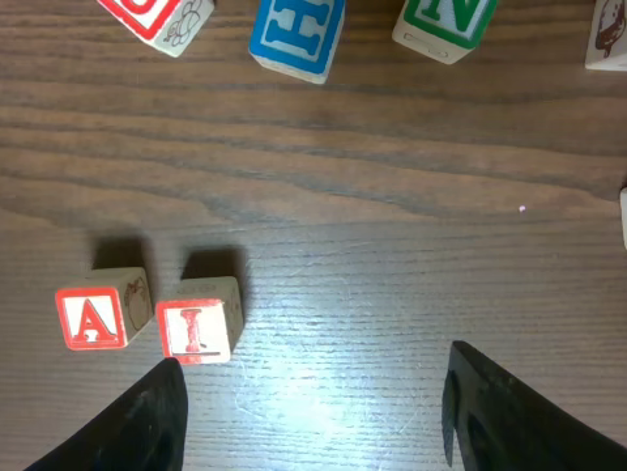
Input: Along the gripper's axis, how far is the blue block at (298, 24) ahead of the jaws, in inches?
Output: 4.0 in
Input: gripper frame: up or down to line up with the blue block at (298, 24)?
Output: up
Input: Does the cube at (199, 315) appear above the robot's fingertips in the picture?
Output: yes
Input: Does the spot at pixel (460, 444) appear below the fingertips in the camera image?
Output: yes
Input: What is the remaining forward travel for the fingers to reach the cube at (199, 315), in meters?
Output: 0.080 m
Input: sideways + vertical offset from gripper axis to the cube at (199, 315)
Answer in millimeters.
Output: 46 mm left, 37 mm down
